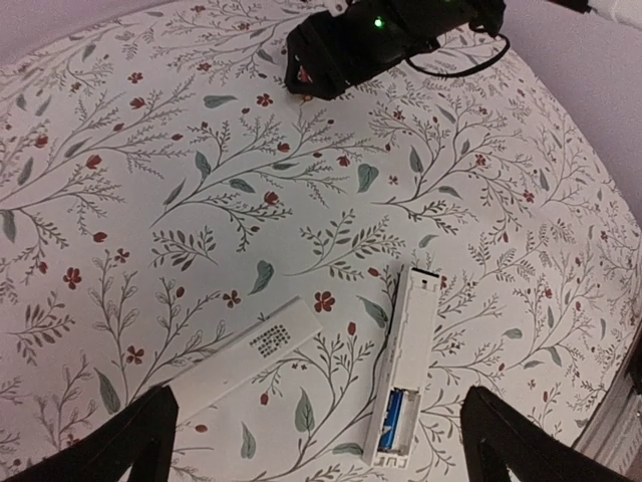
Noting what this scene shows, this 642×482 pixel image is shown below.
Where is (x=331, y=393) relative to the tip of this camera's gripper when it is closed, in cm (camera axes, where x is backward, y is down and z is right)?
(-13.7, 6.0, 0.9)

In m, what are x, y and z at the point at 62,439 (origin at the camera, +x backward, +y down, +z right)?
(-0.170, 0.147, -0.185)

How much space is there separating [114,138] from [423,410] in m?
0.35

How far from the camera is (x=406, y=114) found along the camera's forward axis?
1.146 feet

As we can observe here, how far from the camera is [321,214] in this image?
28.1 centimetres

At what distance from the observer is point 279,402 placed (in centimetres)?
21.9

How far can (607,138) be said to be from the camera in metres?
0.45

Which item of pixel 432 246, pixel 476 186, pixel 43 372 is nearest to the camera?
pixel 43 372

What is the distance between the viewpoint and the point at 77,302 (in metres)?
0.21

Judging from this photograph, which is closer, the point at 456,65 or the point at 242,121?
the point at 242,121

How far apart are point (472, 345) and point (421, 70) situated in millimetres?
324

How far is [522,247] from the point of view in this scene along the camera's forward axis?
318 millimetres

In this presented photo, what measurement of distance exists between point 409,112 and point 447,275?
0.18 metres

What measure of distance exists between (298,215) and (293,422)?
0.16 meters

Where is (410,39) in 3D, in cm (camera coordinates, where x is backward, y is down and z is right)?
(-21.1, -14.0, 6.6)

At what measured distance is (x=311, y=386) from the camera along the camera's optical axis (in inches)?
9.00

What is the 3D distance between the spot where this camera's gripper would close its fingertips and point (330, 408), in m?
0.15

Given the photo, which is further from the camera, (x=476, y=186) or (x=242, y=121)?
(x=476, y=186)

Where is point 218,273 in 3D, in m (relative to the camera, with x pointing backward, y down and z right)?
(-0.245, 0.028, -0.074)

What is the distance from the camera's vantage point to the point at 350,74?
0.24 meters

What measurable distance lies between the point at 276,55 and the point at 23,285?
13.29 inches

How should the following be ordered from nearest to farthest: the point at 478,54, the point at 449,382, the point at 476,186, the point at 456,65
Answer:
the point at 449,382 < the point at 476,186 < the point at 456,65 < the point at 478,54

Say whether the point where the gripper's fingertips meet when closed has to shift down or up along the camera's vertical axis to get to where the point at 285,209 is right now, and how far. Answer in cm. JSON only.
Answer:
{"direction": "up", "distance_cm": 7.4}

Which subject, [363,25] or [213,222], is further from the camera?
[213,222]

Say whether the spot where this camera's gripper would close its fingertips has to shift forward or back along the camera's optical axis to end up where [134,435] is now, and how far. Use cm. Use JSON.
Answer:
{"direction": "back", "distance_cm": 2.4}

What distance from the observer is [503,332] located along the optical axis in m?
0.28

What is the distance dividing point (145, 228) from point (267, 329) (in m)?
0.12
